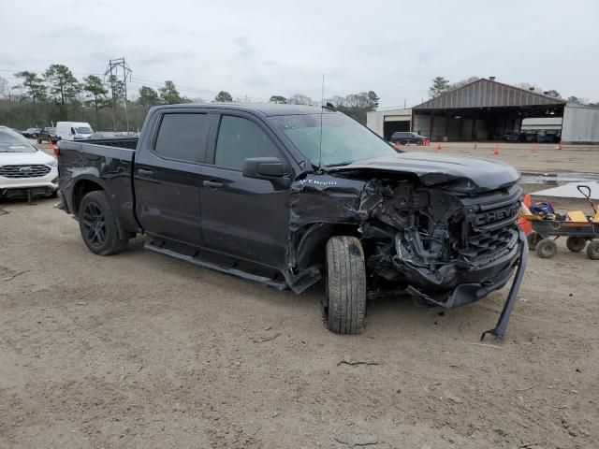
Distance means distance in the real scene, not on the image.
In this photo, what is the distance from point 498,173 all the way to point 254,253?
223cm

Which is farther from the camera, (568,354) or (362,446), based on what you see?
(568,354)

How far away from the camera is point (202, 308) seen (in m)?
4.68

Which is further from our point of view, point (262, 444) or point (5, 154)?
point (5, 154)

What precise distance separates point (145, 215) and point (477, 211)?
12.0ft

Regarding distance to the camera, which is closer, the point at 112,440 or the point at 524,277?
the point at 112,440

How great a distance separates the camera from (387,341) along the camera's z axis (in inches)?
155

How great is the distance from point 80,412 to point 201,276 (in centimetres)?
261

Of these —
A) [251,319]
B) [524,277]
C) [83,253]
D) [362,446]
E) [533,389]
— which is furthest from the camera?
[83,253]

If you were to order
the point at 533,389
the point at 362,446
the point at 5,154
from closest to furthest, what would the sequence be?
the point at 362,446
the point at 533,389
the point at 5,154

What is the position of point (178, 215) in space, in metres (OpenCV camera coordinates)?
(-1.28, -0.09, 5.18)

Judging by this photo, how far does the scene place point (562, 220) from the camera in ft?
19.6

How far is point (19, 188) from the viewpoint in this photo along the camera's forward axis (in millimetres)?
10227

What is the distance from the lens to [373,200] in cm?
382

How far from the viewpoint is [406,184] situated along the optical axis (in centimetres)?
376

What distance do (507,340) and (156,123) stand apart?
4.25 metres

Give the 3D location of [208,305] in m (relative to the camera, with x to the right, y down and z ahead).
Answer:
(-0.88, 0.78, 4.74)

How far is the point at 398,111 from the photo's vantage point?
6328 cm

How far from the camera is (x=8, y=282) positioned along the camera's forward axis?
215 inches

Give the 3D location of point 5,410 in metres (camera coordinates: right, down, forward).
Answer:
(-1.86, 1.17, 3.09)

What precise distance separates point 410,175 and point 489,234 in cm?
79

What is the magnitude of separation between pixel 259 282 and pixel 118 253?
288 centimetres

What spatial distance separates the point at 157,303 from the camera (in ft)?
15.8
